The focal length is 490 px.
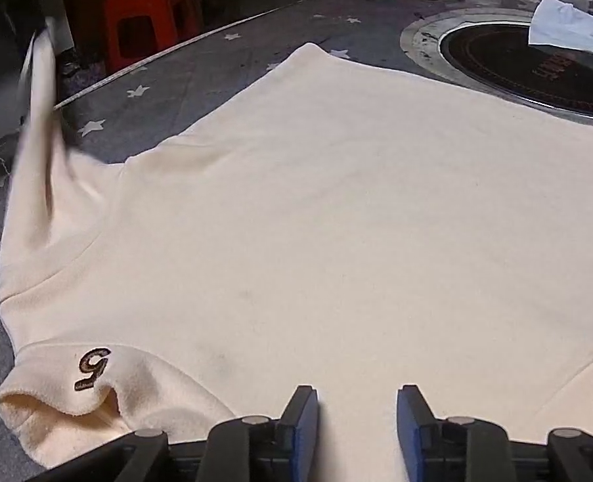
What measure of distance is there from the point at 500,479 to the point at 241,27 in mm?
546

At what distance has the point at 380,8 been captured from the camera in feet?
1.78

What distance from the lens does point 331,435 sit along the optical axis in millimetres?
154

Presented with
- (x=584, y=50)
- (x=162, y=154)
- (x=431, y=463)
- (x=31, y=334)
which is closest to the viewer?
(x=431, y=463)

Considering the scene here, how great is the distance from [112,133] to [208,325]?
0.22 metres

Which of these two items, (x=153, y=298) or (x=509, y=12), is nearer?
(x=153, y=298)

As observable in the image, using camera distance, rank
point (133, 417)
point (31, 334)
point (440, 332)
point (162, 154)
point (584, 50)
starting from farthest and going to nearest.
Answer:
point (584, 50)
point (162, 154)
point (31, 334)
point (440, 332)
point (133, 417)

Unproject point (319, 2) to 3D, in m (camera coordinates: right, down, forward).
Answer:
(0.023, -0.314, 0.587)

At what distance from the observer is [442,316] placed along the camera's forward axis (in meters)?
0.19

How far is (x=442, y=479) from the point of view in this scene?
0.09 metres

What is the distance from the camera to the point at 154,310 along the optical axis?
0.678ft

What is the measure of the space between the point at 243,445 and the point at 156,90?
1.255 ft

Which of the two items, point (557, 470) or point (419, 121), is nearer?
point (557, 470)

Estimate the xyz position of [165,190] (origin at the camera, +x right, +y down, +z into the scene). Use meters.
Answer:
(-0.074, -0.029, 0.270)

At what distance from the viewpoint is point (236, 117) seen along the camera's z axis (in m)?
0.33

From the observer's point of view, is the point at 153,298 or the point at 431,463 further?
the point at 153,298

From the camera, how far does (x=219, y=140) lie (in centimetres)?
30.7

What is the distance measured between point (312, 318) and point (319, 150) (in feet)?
0.41

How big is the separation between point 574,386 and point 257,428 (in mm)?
122

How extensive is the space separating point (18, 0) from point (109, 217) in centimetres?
164.6

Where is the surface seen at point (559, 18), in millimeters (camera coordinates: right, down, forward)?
(315, -285, 496)

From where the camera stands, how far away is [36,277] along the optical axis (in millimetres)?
230

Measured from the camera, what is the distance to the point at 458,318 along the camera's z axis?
0.18m
